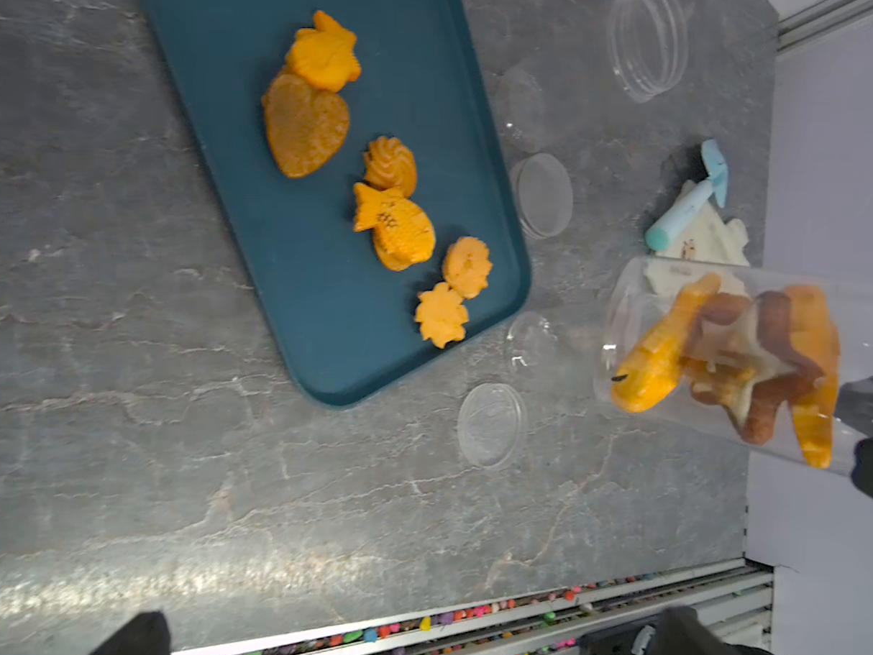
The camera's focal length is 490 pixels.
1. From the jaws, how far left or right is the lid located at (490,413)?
7.4 cm to the right
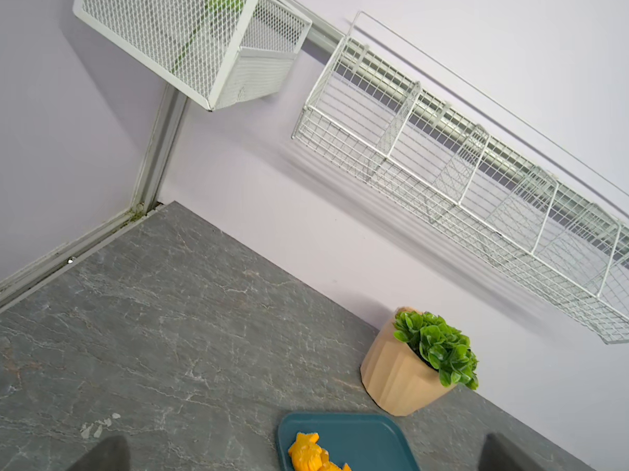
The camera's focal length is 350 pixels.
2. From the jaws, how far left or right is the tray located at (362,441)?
9.4 cm to the right
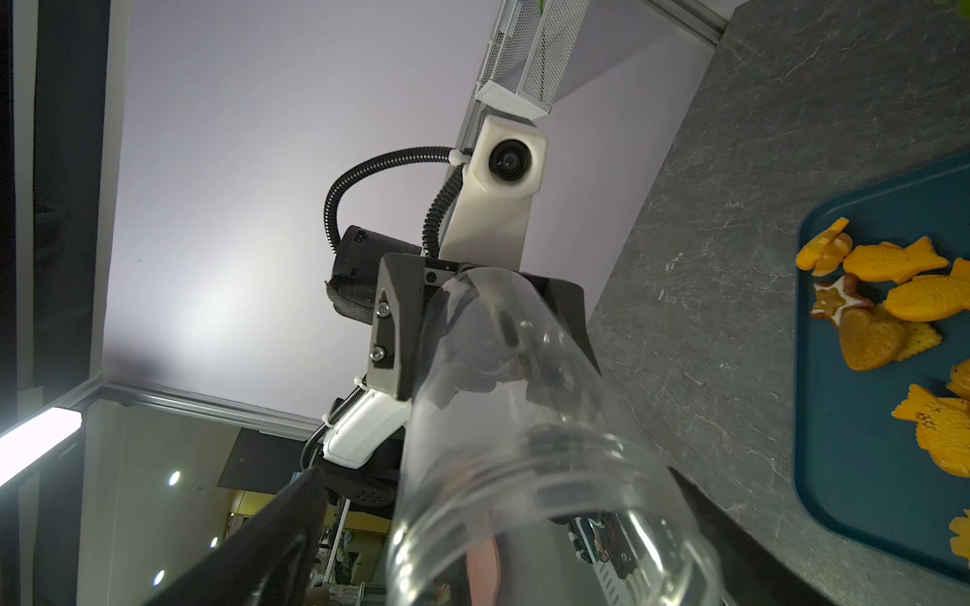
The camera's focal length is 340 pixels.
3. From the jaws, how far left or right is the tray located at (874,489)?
31.8 cm to the right
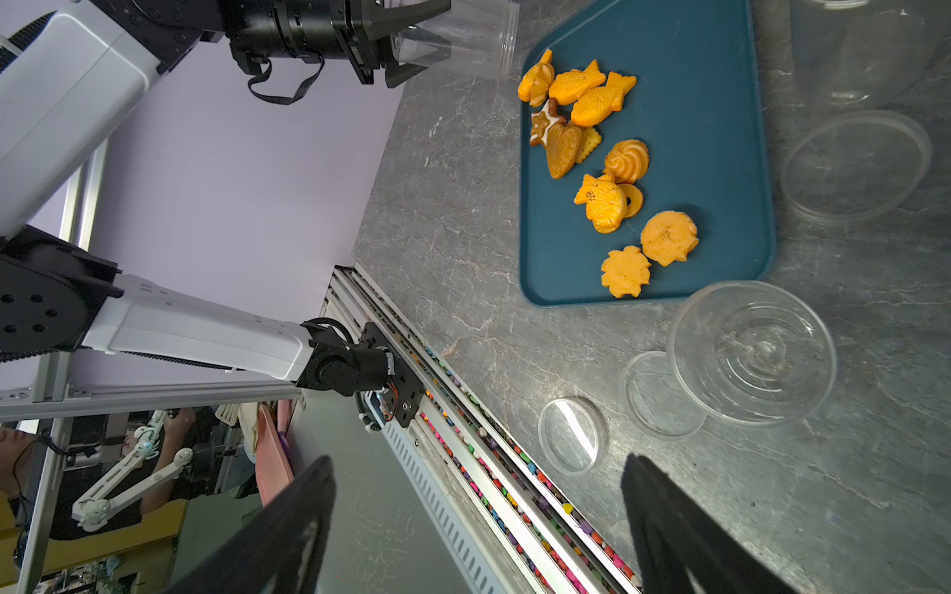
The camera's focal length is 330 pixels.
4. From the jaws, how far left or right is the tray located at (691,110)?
18.2 cm to the right
